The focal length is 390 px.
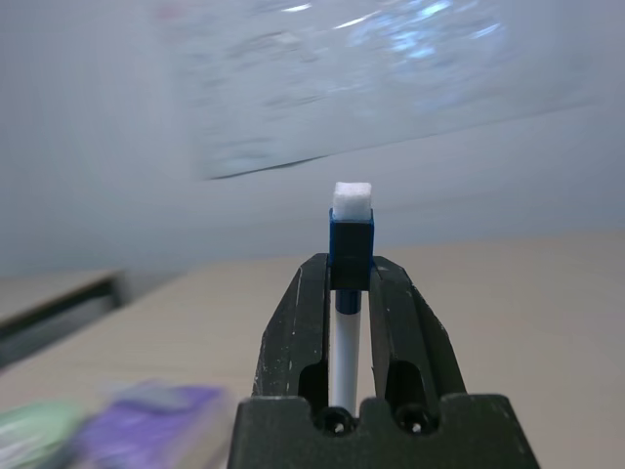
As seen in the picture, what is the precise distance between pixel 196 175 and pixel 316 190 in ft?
1.545

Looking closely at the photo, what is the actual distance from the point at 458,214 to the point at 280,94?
2.251ft

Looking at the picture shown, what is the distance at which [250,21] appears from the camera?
1186 millimetres

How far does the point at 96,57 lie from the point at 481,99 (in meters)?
1.332

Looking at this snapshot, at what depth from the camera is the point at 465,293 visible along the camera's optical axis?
674 mm

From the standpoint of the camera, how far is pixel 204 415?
375 mm

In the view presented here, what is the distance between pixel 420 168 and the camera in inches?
46.88

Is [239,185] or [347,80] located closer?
[347,80]

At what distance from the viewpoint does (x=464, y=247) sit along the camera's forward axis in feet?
3.080

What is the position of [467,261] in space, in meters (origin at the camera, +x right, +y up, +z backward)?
(0.345, -0.061, -0.836)

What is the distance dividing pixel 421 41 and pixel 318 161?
1.520 feet

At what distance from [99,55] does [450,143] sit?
127.1cm

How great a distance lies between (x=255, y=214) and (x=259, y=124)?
0.327 m

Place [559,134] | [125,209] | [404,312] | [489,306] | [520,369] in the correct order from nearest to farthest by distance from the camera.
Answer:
1. [404,312]
2. [520,369]
3. [489,306]
4. [559,134]
5. [125,209]

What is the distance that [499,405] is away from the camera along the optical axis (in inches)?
2.53

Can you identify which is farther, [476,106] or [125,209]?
[125,209]

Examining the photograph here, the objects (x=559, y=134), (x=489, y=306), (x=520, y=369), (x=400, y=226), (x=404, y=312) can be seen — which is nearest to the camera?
(x=404, y=312)

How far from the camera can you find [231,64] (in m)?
1.255

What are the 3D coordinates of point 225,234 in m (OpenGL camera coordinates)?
(-0.329, -0.006, -1.503)

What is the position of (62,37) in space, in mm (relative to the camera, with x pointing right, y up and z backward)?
(-909, 722, -1395)

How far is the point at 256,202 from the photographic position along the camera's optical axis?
1.413 m

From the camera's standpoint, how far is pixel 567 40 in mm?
977

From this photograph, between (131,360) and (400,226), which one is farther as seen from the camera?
(400,226)
